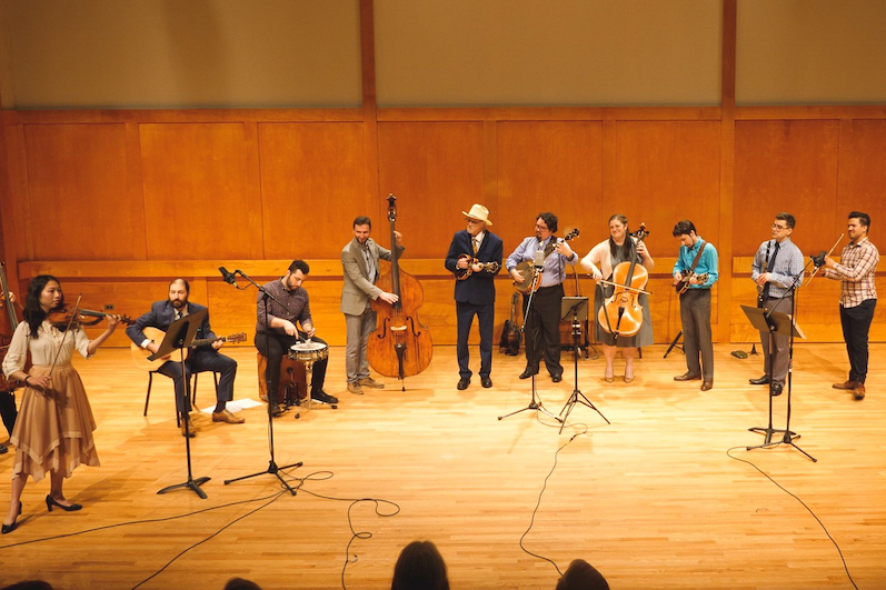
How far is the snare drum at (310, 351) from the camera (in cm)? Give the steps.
Edge pixels: (288, 352), (328, 352)
Physical span ~ 32.0 cm
Apparent span = 328 - 288 = 40 px
Focal length ~ 710 px
Depth = focal length * physical span / apparent span = 710 * 32.0 / 40 = 568.0 cm
